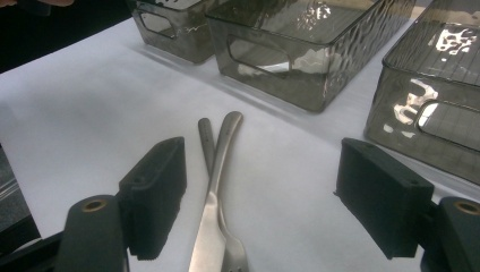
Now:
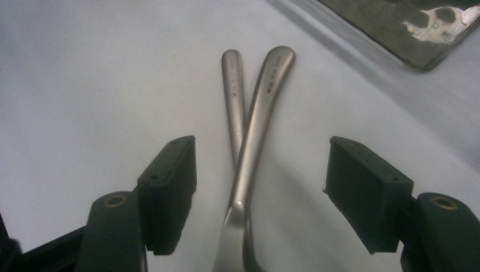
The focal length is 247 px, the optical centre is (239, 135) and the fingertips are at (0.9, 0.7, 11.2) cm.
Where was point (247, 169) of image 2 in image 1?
[218, 173]
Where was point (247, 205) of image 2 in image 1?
[218, 195]
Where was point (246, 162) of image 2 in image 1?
[217, 169]
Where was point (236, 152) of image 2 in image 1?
[210, 169]
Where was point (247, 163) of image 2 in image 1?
[218, 170]
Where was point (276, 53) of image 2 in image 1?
[231, 114]
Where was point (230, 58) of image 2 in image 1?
[203, 122]
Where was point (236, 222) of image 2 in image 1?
[210, 202]
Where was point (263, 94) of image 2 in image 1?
[224, 135]
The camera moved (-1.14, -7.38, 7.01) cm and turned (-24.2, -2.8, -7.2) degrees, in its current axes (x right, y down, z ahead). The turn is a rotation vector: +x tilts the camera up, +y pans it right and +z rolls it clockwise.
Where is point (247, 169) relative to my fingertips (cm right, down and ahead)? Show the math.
Match in image 1: (218, 173)
Lens distortion: small
With the camera's turn undone = (218, 173) rotated by (24.2, 2.8, 7.2) degrees = (232, 65)
Parallax in y = 65 - 169 = -104 px
Pixels from centre = 65 - 135 = -70 px
Depth = (focal length × move down - pixels from centre × move ahead) / parallax = (247 × (-7.38) - (-70) × 7.01) / (-104) = (-1822.86 - (-490.7)) / (-104) = -1332.16 / (-104) = 12.8 cm
Right of the camera = (x - centre x) × depth / focal length = (247 - 239) × 12.8 / 247 = 0.4 cm
Down from the camera = (y - centre y) × depth / focal length = (169 - 135) × 12.8 / 247 = 1.8 cm
From the fingertips = (right, down, depth) - fingertips = (0.4, 1.8, 12.8) - (0.9, 0.7, 11.2) = (-0.5, 1.1, 1.6) cm
Between the fingers? maybe
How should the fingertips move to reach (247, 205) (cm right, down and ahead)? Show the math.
Match in image 1: (218, 195)
Lens distortion: small
With the camera's turn undone = (218, 195) rotated by (24.2, 2.8, 7.2) degrees = (230, 87)
Parallax in y = 87 - 205 = -118 px
Pixels from centre = 87 - 135 = -48 px
Depth = (focal length × move down - pixels from centre × move ahead) / parallax = (247 × (-7.38) - (-48) × 7.01) / (-118) = (-1822.86 - (-336.48)) / (-118) = -1486.38 / (-118) = 12.6 cm
Right of the camera = (x - centre x) × depth / focal length = (247 - 239) × 12.6 / 247 = 0.4 cm
Down from the camera = (y - centre y) × depth / focal length = (205 - 135) × 12.6 / 247 = 3.6 cm
From the fingertips = (right, down, depth) - fingertips = (0.4, 3.6, 12.6) - (0.9, 0.7, 11.2) = (-0.5, 2.9, 1.4) cm
Between the fingers? no
